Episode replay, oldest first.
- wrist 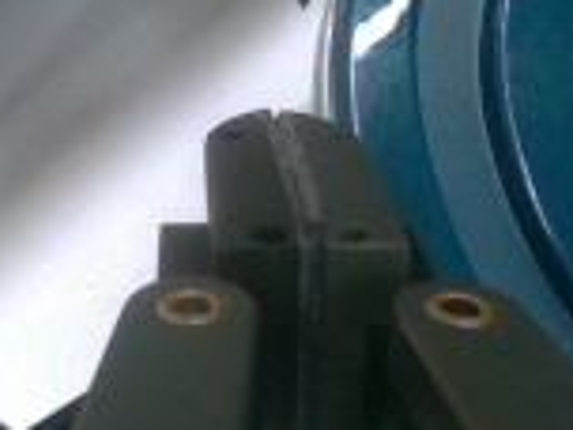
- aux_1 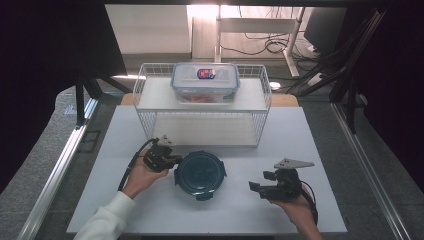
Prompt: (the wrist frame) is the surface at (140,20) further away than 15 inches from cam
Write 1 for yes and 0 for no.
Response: 0

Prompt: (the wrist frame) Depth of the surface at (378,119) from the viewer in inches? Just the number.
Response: 4.7

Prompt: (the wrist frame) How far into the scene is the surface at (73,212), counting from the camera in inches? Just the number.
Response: 6.4

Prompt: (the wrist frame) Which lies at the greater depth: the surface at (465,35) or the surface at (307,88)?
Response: surface at (307,88)

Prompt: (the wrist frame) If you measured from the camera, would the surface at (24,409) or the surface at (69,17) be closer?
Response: surface at (24,409)

